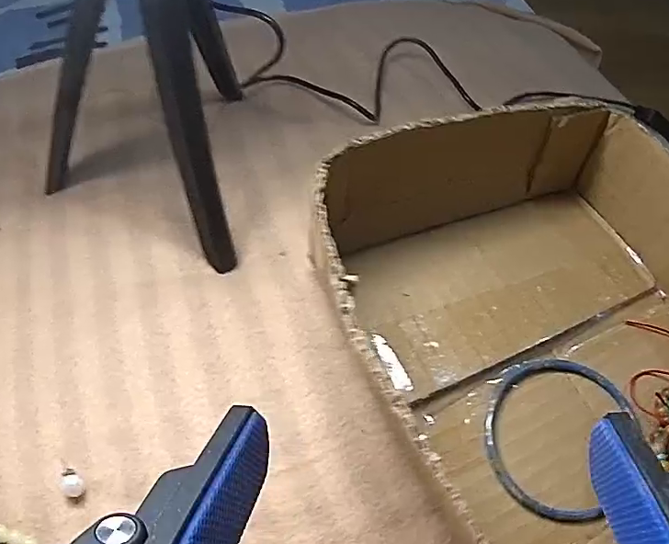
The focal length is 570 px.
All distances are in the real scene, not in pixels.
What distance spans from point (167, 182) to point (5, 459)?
16.5 cm

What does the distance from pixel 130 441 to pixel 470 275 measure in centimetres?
16.4

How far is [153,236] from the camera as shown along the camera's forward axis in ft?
0.891

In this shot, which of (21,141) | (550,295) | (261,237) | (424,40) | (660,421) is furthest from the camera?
(424,40)

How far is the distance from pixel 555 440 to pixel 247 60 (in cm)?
30.4

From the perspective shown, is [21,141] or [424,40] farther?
[424,40]

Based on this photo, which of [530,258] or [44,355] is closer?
[44,355]

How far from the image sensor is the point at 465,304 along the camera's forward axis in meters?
0.243

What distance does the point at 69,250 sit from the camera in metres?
0.263

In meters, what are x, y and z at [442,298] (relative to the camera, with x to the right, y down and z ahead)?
(0.047, 0.011, 0.245)

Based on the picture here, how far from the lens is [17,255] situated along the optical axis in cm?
25.9

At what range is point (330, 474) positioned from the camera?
0.203m

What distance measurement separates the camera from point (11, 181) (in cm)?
29.1

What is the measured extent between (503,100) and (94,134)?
0.262 meters

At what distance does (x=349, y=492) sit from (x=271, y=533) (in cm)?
3.3

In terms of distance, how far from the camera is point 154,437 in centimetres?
20.8

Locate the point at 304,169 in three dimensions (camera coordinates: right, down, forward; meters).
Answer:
(-0.017, -0.055, 0.304)

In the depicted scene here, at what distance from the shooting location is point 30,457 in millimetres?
198

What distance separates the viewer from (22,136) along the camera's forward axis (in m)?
0.313

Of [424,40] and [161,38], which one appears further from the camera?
[424,40]

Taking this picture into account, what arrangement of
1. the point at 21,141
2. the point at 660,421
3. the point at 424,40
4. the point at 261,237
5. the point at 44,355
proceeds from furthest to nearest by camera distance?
1. the point at 424,40
2. the point at 21,141
3. the point at 261,237
4. the point at 44,355
5. the point at 660,421

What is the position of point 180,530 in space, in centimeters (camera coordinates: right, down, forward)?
(-2.5, 3.9, 7.8)

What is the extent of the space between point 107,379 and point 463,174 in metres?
0.182
